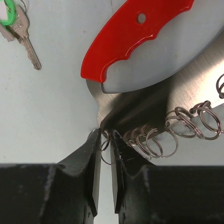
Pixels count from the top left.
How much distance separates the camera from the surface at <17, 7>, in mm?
Approx. 147 millimeters
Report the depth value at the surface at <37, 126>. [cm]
Approx. 18.6 centimeters
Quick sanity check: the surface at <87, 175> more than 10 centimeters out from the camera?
No
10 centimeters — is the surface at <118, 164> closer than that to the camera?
Yes
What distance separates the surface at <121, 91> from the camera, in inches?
Approx. 5.6 inches
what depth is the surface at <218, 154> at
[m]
Approx. 0.134 meters
